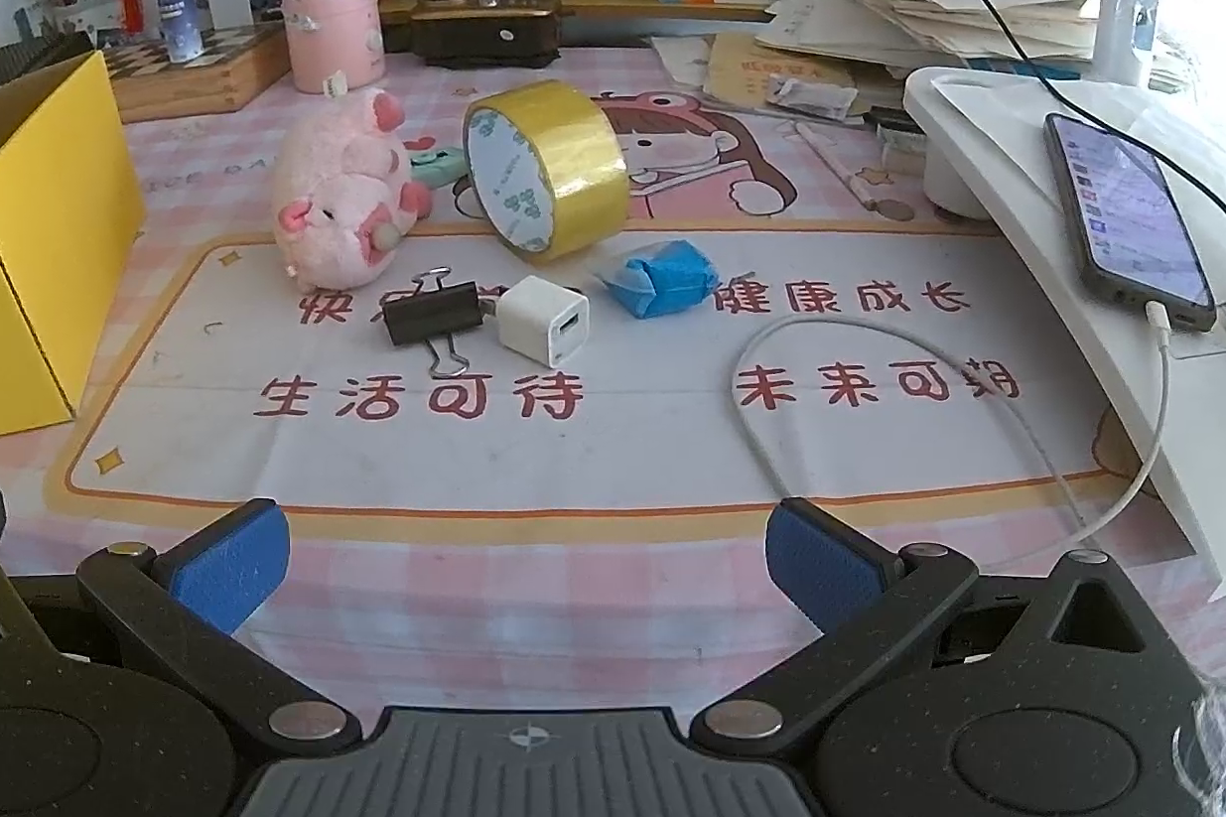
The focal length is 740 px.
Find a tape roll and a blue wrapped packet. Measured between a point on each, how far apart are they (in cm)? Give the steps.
Tape roll: pixel (547, 170), depth ≈ 32.0 cm
Blue wrapped packet: pixel (666, 279), depth ≈ 32.1 cm
Gap across the image ≈ 7.1 cm
Depth gap = 32.1 - 32.0 = 0.1 cm
Distance = √(gap across the image² + depth gap²) = √(7.1² + 0.1²) = 7.1 cm
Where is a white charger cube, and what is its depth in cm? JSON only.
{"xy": [542, 319], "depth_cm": 29.6}
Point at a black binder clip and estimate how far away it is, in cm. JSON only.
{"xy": [438, 314], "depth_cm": 32.0}
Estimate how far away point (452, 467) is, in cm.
26.6
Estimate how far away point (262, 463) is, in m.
0.270
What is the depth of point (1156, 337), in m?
0.220
